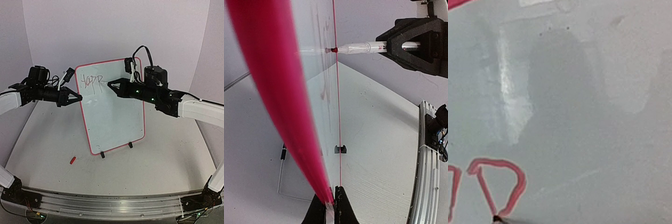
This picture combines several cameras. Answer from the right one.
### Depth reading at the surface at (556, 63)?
11.4cm

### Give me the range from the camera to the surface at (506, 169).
13.4cm

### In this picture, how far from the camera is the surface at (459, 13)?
11.9cm

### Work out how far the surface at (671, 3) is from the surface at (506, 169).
7.7cm

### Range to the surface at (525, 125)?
12.5cm

